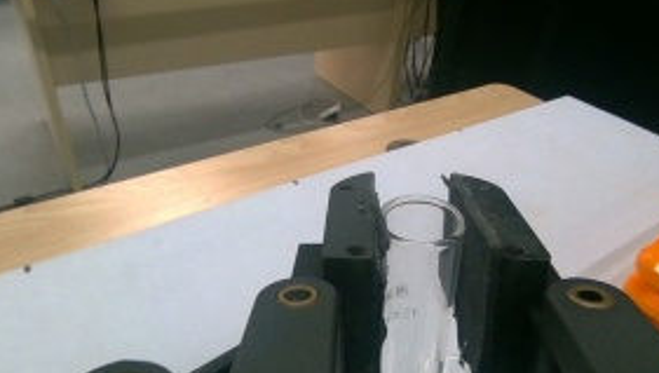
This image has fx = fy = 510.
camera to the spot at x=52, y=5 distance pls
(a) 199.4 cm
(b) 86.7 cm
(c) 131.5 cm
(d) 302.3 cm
(c)

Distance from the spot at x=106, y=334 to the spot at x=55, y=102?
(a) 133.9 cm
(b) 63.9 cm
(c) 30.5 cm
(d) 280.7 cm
(a)

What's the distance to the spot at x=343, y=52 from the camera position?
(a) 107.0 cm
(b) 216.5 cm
(b)

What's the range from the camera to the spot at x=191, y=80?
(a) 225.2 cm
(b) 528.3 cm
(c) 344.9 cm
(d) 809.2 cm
(a)

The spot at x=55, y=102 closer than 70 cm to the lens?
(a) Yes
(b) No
(b)

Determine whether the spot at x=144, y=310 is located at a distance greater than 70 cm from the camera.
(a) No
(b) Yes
(a)

